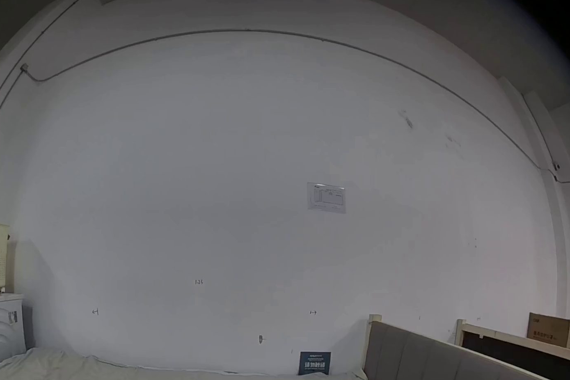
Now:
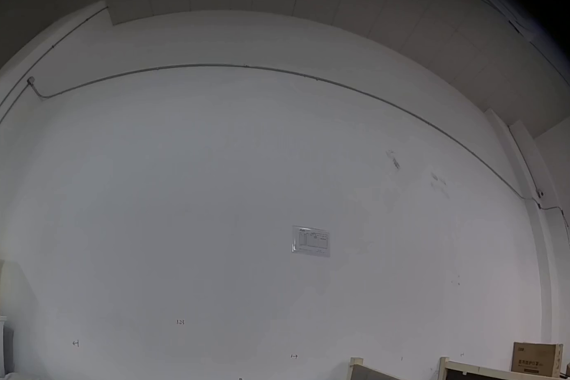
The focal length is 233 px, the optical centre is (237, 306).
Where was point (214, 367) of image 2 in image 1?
[234, 325]
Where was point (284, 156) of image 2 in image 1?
[294, 115]
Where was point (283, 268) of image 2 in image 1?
[300, 225]
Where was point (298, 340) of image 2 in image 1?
[317, 297]
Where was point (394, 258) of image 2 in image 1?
[410, 216]
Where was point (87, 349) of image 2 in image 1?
[106, 316]
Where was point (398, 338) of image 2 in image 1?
[415, 297]
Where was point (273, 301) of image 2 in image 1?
[291, 257]
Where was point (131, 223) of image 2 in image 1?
[144, 188]
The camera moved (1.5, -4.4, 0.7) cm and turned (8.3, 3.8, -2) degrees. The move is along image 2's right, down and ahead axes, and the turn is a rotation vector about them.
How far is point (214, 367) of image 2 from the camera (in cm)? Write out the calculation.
Same point in image 1: (234, 325)
Lens distortion: small
Corrected for the turn = (234, 325) rotated by (-8.3, -3.8, 2) degrees = (217, 359)
Disparity in y = 359 - 367 = -8 px, too small to triangulate
Depth ≈ 118.3 cm
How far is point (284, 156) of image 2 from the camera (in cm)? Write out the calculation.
Same point in image 1: (294, 115)
Lens distortion: too large to triangulate
Depth ≈ 126.4 cm
